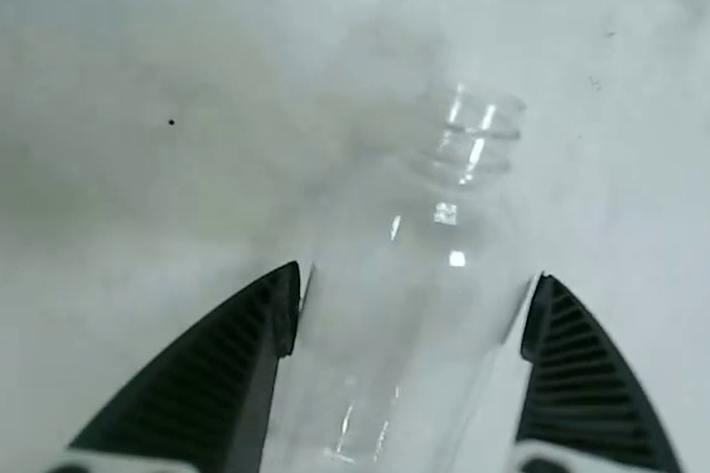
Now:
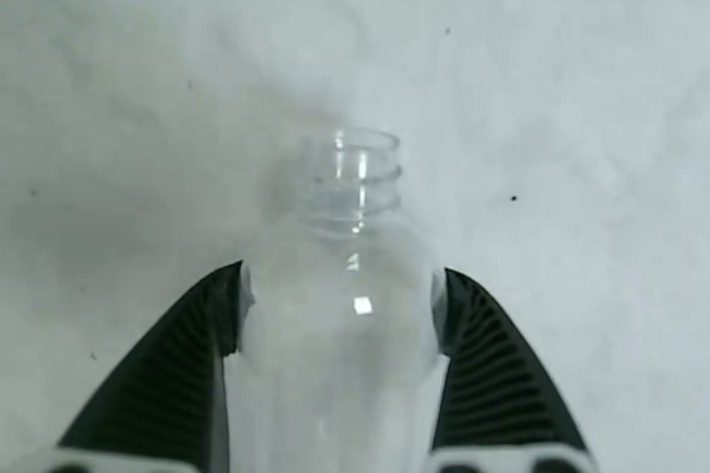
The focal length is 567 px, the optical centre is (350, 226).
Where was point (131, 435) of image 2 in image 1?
on the gripper
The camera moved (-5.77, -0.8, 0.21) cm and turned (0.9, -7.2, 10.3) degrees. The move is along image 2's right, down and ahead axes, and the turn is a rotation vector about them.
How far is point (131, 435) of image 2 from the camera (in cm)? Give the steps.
In image 1: it moves with the camera, so can't triangulate
Estimated depth ≈ 8.6 cm
